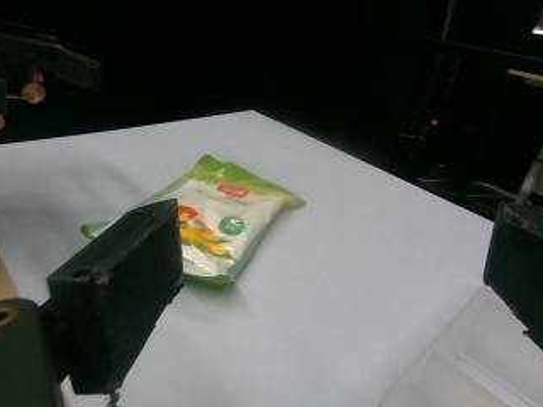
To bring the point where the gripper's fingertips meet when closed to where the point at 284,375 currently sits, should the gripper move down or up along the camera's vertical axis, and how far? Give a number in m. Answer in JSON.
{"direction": "down", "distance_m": 0.118}

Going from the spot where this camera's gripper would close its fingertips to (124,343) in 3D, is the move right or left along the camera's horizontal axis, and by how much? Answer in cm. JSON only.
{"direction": "left", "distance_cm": 4.5}

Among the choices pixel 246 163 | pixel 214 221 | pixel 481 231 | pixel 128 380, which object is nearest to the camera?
pixel 128 380

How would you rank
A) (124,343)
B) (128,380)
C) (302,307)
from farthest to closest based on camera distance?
(302,307)
(128,380)
(124,343)

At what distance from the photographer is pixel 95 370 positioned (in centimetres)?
7.1

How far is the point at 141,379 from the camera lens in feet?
0.84

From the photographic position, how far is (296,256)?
1.267 ft

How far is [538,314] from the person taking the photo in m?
0.07

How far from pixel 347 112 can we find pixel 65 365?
207.2 cm

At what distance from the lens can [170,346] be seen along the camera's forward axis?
281mm

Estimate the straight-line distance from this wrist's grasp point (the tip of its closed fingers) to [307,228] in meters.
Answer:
0.33

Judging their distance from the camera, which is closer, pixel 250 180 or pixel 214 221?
pixel 214 221

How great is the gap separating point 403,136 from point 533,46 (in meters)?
0.68

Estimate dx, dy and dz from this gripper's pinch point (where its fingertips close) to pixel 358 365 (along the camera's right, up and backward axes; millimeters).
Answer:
(50, -117, -165)

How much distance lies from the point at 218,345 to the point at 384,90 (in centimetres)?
178.8

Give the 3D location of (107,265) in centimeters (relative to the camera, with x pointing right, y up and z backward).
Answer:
(-2.9, -1.1, -6.9)

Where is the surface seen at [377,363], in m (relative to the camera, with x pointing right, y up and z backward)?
(0.082, -0.124, -0.280)

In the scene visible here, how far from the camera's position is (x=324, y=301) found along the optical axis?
13.17 inches

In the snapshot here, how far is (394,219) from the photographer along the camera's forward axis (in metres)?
0.47

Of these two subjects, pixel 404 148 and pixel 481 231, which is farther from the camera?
pixel 404 148

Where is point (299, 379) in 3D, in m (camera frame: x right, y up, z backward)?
(0.021, -0.127, -0.265)

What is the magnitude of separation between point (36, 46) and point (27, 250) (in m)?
0.18

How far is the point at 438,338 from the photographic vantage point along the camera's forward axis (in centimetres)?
23.4

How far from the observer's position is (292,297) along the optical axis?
1.096 feet

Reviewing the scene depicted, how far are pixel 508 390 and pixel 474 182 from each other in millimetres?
2195

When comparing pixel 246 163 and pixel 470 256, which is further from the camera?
pixel 246 163

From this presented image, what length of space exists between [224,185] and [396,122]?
5.322ft
